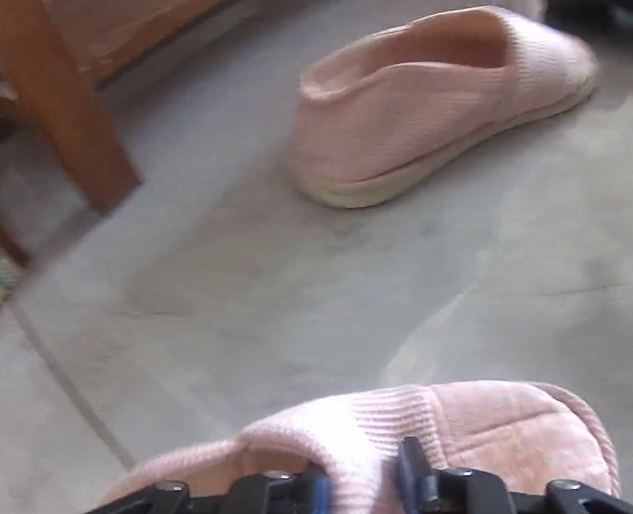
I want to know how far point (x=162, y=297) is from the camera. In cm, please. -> About 26 cm.
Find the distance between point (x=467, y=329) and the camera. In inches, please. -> About 8 in.
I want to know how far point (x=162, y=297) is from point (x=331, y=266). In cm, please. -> About 9 cm.
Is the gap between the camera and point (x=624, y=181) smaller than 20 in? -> Yep.
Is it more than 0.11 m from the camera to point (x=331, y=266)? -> Yep.
